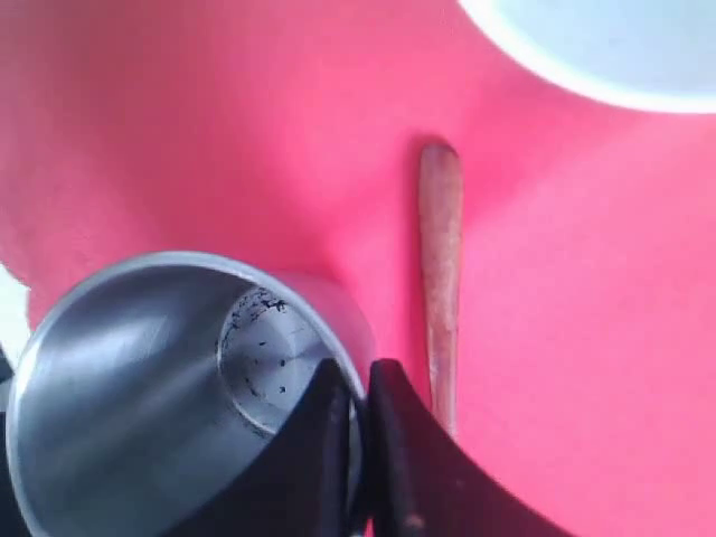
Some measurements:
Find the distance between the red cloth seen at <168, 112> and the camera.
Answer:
roughly 20.3 centimetres
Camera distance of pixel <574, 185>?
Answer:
roughly 17.3 centimetres
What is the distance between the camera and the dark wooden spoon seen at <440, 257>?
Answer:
roughly 17.8 centimetres
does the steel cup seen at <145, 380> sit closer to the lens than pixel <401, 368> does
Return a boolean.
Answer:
false
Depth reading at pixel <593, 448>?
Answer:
roughly 17.5 centimetres
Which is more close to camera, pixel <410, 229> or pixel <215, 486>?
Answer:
pixel <215, 486>
